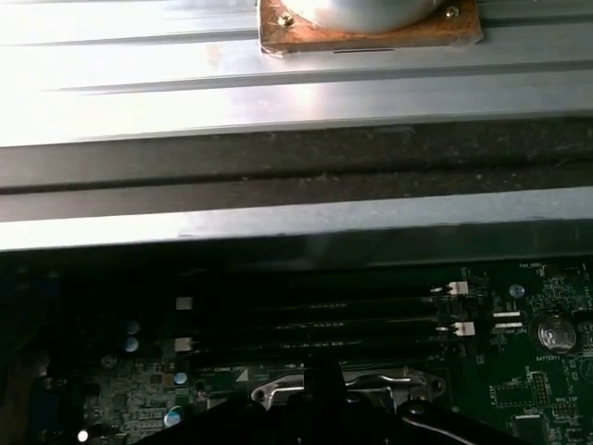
Q1. Camera-to-point at (301,312) range, in cm?
A1. About 20.1 cm.

Q2. Tell me if the point at (498,107) is beyond 20 cm from the camera. Answer yes or no.
A2. Yes.

Q3. Please report the distance between the lens and the point at (446,209). (in cm)
A3. About 6.3 cm.

Q4. What's the z-distance of the point at (559,384) from the camera, in cm?
A4. About 19.4 cm.

